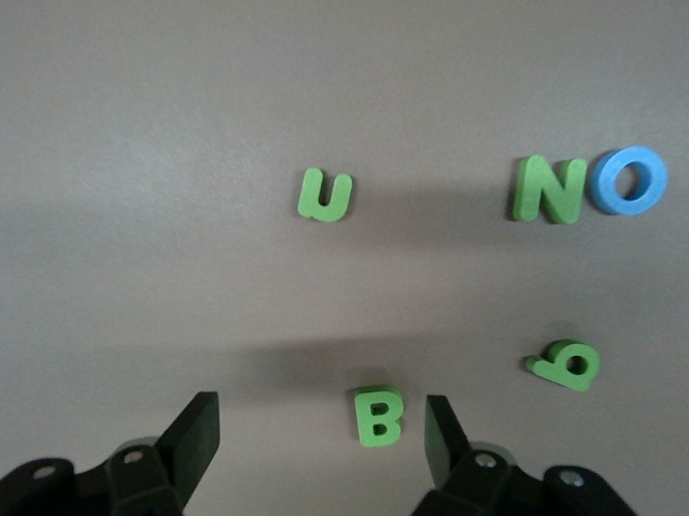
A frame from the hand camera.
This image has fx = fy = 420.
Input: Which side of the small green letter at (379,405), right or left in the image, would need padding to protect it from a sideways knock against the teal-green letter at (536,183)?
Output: Right.
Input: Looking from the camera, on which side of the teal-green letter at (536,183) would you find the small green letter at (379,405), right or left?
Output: Left.
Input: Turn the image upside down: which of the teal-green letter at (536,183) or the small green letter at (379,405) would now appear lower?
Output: The teal-green letter.
